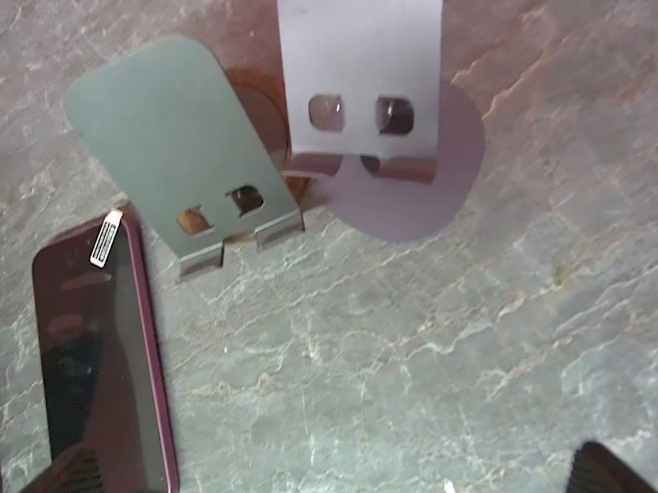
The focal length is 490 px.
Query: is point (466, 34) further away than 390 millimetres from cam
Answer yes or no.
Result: no
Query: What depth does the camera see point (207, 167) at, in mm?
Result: about 217 millimetres
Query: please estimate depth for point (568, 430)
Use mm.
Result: about 209 millimetres
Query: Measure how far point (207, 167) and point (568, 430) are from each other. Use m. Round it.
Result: about 0.18 metres
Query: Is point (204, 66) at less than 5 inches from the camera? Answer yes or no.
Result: no
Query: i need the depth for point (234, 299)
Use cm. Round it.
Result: about 26 centimetres
